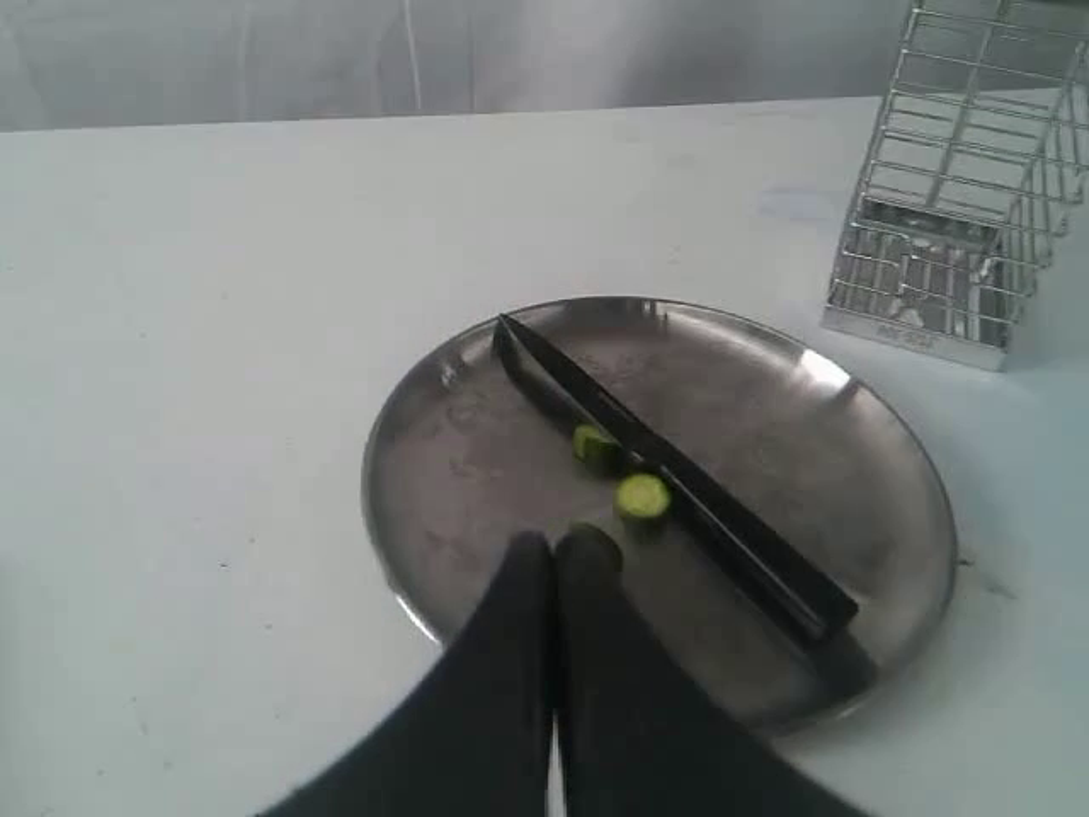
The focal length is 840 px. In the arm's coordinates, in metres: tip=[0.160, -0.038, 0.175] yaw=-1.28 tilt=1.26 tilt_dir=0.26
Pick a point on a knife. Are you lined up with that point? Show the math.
Knife: pixel (681, 485)
Where the gripper would land, going straight down: below the image
Error right in the image ≈ 0.074 m
Error up in the image ≈ 0.184 m
Image right, in the arm's axes = (cos(yaw), sin(yaw)) = (cos(-1.28), sin(-1.28)) = (0.287, -0.958)
Image up, in the arm's axes = (-sin(yaw), cos(yaw)) = (0.958, 0.287)
Move = error right * image right + error up * image up = 0.074 * (0.287, -0.958) + 0.184 * (0.958, 0.287) = (0.198, -0.018) m
New position = tip + move = (0.160, -0.038) + (0.198, -0.018) = (0.358, -0.056) m
Distance to move = sqrt(0.198^2 + (-0.018)^2) = 0.199 m
Lined up (within 0.02 m)? 0.199 >= 0.02, so no
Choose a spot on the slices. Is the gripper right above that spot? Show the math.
Slices: pixel (644, 499)
Where the gripper would land, going straight down: below the image
Error right in the image ≈ 0.057 m
Error up in the image ≈ 0.178 m
Image right, in the arm's axes = (cos(yaw), sin(yaw)) = (cos(-1.28), sin(-1.28)) = (0.287, -0.958)
Image up, in the arm's axes = (-sin(yaw), cos(yaw)) = (0.958, 0.287)
Move = error right * image right + error up * image up = 0.057 * (0.287, -0.958) + 0.178 * (0.958, 0.287) = (0.187, -0.004) m
New position = tip + move = (0.160, -0.038) + (0.187, -0.004) = (0.347, -0.042) m
Distance to move = sqrt(0.187^2 + (-0.004)^2) = 0.187 m
Lined up (within 0.02 m)? 0.187 >= 0.02, so no
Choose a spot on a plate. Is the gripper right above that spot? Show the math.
Plate: pixel (766, 409)
Where the gripper would land, going straight down: below the image
Error right in the image ≈ 0.128 m
Error up in the image ≈ 0.250 m
Image right, in the arm's axes = (cos(yaw), sin(yaw)) = (cos(-1.28), sin(-1.28)) = (0.287, -0.958)
Image up, in the arm's axes = (-sin(yaw), cos(yaw)) = (0.958, 0.287)
Move = error right * image right + error up * image up = 0.128 * (0.287, -0.958) + 0.250 * (0.958, 0.287) = (0.276, -0.051) m
New position = tip + move = (0.160, -0.038) + (0.276, -0.051) = (0.436, -0.089) m
Distance to move = sqrt(0.276^2 + (-0.051)^2) = 0.281 m
Lined up (within 0.02 m)? 0.281 >= 0.02, so no
